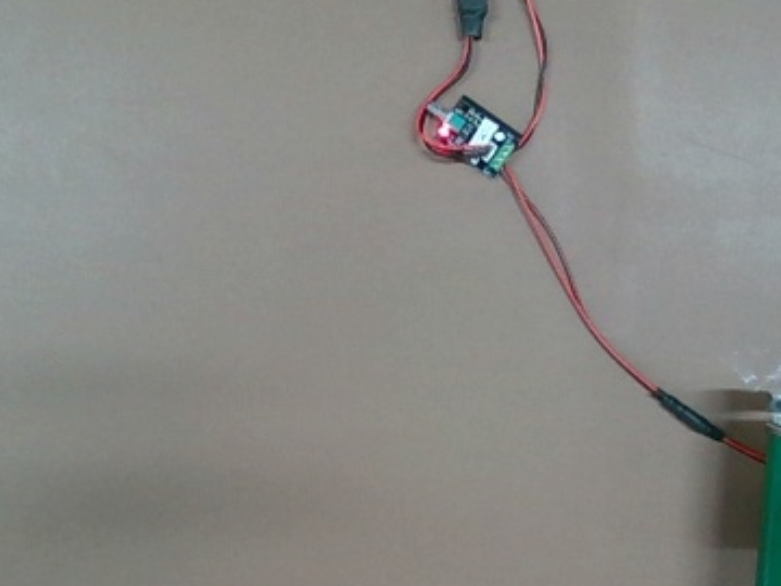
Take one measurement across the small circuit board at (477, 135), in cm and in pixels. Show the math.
True size ≈ 4.9 cm
Opposite edges: (449, 115), (509, 158)
Apparent size = √((509 − 449)² + (158 − 115)²) = 74 px
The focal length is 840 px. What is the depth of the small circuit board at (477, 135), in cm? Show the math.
Depth = focal length × true size / apparent size = 840 × 4.9 / 74 = 55.6 cm
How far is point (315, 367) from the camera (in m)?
0.595
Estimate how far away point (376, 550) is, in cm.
61.3
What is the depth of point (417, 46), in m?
0.567
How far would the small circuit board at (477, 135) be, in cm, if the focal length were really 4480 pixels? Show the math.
Depth = focal length × true size / apparent size = 4480 × 4.9 / 74 = 296.6 cm
